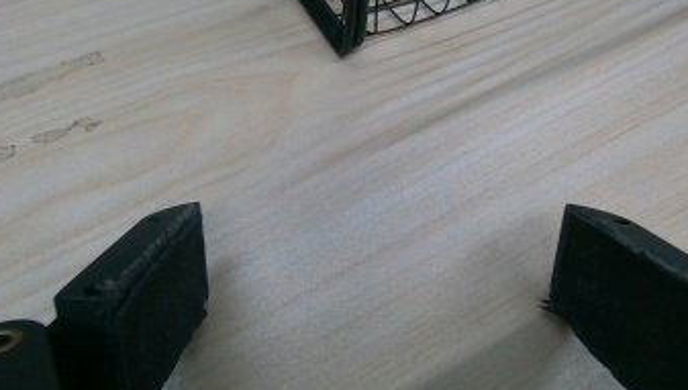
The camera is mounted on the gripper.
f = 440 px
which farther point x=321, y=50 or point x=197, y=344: Point x=321, y=50.
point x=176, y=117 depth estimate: 18.1 centimeters.
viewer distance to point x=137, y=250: 8.1 centimeters.
